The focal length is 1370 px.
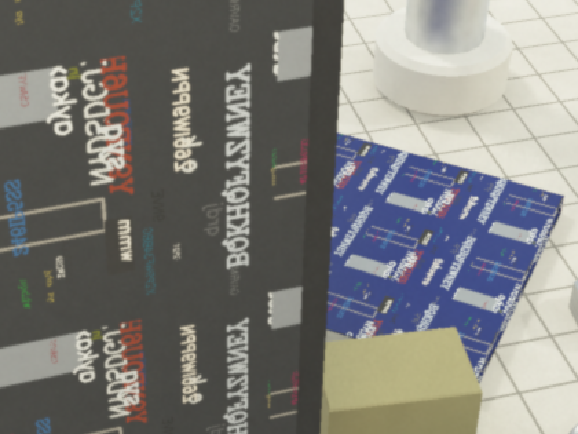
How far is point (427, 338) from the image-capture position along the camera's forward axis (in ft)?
1.970

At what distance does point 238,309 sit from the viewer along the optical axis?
417 mm

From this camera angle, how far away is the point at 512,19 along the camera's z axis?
0.898 metres

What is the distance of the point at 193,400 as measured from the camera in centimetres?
43.5

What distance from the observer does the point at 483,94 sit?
804 millimetres

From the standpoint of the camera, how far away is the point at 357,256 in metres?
0.691

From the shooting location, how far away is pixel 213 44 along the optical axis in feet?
1.165
